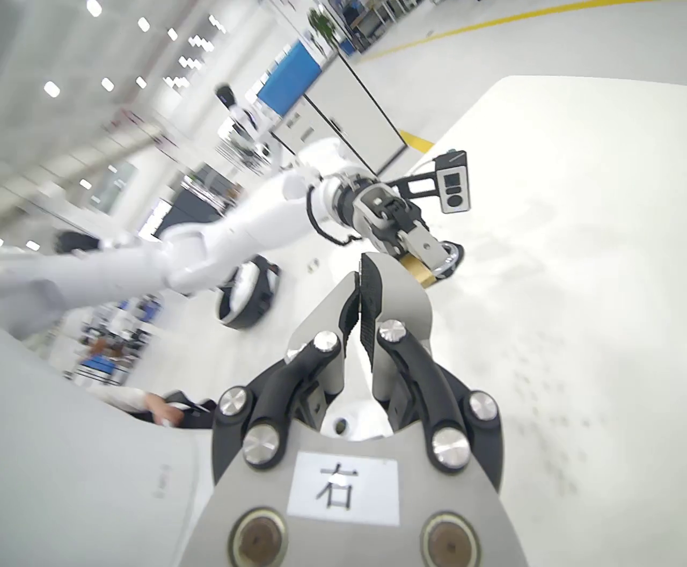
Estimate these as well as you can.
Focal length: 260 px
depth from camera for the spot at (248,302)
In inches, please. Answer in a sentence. Measured from the camera, the spot at (248,302) is 92.6 inches away.
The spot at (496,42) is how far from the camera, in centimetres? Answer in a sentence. Measured from the camera, the spot at (496,42) is 213.1 centimetres away.
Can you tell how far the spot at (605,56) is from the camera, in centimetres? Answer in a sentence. The camera sees the spot at (605,56) at a depth of 124.4 centimetres.
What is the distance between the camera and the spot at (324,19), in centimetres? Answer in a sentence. Looking through the camera, the spot at (324,19) is about 508.4 centimetres away.
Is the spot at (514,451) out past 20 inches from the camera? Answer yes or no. No
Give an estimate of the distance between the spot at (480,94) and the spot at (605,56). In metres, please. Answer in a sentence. The segment joining the spot at (480,94) and the spot at (605,56) has a length of 0.778 metres.
